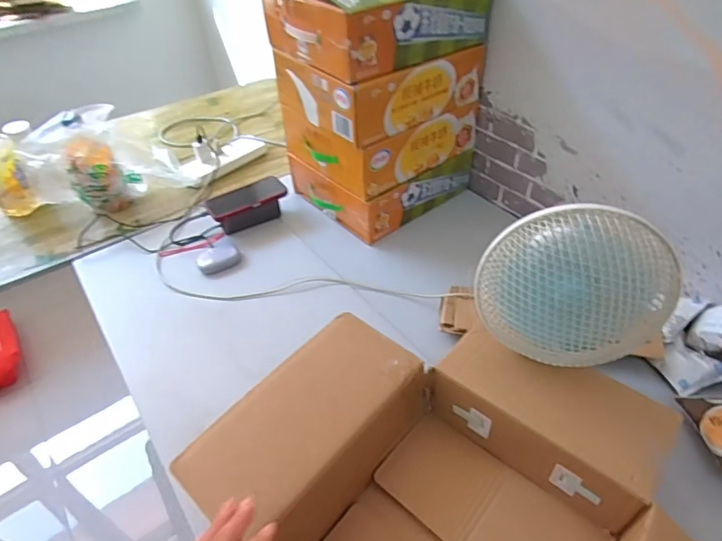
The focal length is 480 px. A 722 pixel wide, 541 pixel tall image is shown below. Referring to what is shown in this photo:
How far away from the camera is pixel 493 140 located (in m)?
0.98

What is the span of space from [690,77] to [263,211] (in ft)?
2.48

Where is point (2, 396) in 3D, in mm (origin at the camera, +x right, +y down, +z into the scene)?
(-1258, 442, 1682)

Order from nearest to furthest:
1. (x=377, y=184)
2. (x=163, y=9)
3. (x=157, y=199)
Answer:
(x=377, y=184) → (x=157, y=199) → (x=163, y=9)

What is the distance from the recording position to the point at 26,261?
3.341 ft

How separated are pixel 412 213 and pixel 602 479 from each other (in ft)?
2.04

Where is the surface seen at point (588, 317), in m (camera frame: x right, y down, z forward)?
(0.242, 0.050, 0.511)

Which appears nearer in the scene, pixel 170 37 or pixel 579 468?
pixel 579 468

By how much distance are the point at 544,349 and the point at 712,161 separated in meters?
0.39

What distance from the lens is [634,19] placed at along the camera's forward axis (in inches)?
26.56

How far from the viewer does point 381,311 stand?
844 mm

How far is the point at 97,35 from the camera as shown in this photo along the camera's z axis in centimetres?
177.9

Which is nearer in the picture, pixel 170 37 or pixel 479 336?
pixel 479 336

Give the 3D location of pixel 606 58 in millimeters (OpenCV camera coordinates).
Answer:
(374, -323, 731)

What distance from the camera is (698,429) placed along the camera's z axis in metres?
0.62

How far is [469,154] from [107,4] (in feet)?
4.96

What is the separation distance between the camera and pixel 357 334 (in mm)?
637

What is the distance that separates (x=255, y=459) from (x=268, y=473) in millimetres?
22

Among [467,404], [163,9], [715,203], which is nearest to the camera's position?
[467,404]

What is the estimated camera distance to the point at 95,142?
3.289ft

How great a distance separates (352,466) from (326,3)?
0.66 metres

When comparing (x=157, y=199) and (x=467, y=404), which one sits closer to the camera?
(x=467, y=404)

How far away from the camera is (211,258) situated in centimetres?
95.0
